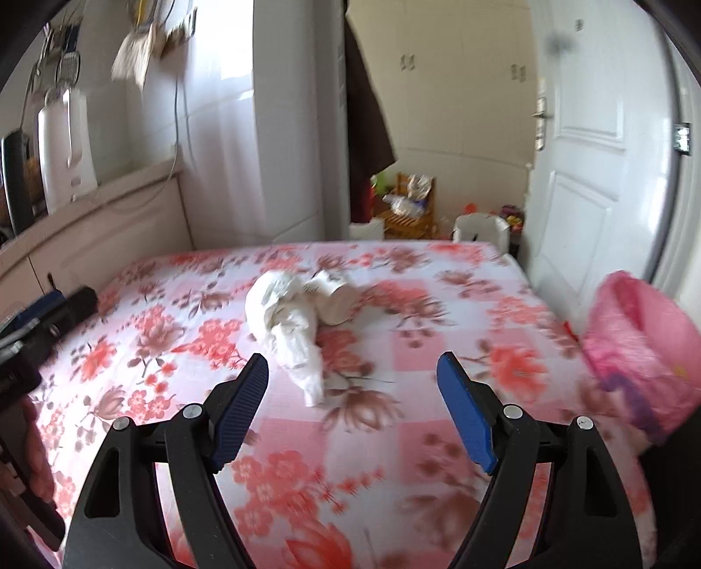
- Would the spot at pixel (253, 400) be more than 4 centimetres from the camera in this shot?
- Yes.
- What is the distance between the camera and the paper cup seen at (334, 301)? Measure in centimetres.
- 27.9 centimetres.
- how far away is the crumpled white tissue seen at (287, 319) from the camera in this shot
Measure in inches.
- 9.5 inches.
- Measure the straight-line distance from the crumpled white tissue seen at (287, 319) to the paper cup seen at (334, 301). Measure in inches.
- 2.3 inches.
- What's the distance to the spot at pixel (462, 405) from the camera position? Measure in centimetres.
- 8.5 centimetres.
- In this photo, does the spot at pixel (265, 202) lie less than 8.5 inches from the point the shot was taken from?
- No.
